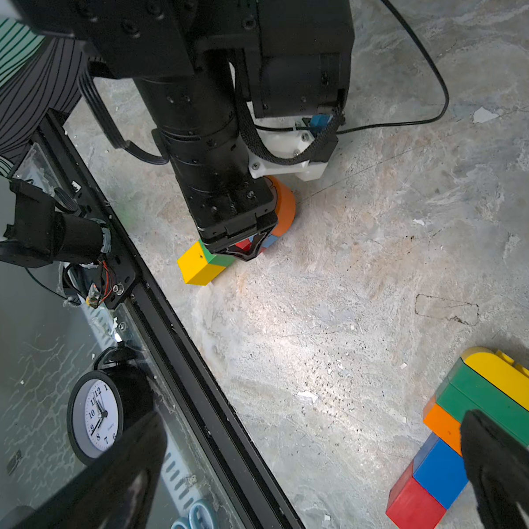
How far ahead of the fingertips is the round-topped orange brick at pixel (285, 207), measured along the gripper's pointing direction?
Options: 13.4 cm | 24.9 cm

24.9 cm

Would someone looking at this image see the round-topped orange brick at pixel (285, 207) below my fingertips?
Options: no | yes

no

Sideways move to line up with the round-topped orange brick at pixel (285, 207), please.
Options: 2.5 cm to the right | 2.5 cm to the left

2.5 cm to the left

